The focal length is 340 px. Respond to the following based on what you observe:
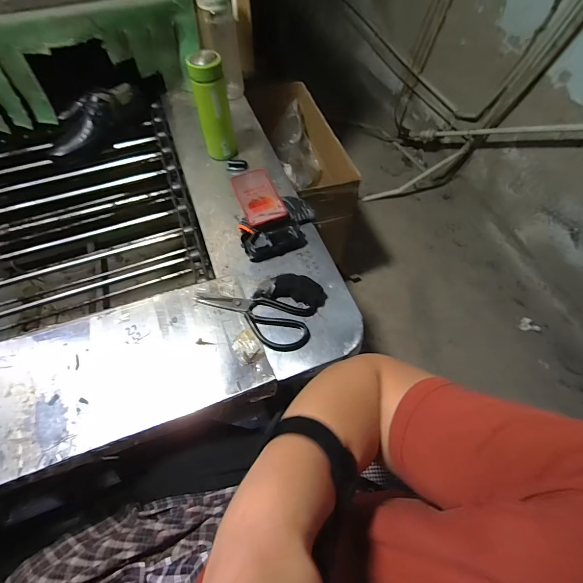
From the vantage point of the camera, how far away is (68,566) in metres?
0.500

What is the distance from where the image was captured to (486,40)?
1.158 m

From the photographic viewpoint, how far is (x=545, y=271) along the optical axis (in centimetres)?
128.2

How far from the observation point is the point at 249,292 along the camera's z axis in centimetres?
57.7

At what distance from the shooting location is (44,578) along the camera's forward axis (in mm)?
493

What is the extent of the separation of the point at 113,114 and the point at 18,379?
61.7 cm

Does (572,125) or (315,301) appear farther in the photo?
(572,125)

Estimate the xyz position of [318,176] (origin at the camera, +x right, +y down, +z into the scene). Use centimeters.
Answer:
(9.1, -39.2, 114.4)

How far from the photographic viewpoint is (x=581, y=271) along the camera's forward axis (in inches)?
45.60

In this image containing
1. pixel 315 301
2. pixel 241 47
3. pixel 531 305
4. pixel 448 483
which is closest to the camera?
pixel 448 483

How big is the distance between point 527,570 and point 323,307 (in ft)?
1.350

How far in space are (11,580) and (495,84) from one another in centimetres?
178.6

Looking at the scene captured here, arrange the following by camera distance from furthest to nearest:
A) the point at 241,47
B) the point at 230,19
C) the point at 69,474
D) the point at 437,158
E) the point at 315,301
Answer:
the point at 437,158 → the point at 69,474 → the point at 241,47 → the point at 230,19 → the point at 315,301

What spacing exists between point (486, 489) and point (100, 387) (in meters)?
0.486

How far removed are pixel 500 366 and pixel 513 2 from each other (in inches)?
48.65

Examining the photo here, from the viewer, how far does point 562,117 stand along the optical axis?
1.018 m

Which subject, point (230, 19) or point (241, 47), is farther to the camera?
point (241, 47)

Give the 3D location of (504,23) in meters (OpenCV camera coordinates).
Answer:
(0.684, -0.859, 1.078)

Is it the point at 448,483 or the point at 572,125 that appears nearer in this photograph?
the point at 448,483

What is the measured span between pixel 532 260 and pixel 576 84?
1.980ft

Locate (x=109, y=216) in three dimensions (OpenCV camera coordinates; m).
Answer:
(-0.534, -0.220, 0.984)

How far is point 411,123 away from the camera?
65.72 inches

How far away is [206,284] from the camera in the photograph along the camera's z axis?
0.586 meters
